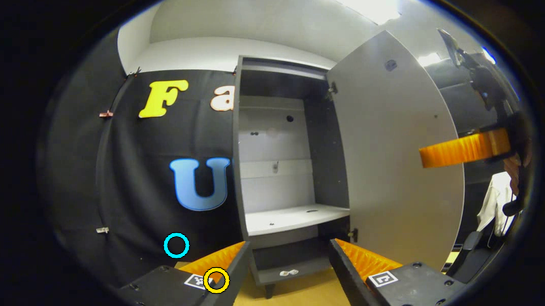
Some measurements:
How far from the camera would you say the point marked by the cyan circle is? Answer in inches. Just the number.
25.1
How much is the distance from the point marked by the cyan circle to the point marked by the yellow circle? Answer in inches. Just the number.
35.3
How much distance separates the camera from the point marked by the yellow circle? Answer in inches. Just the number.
2.7
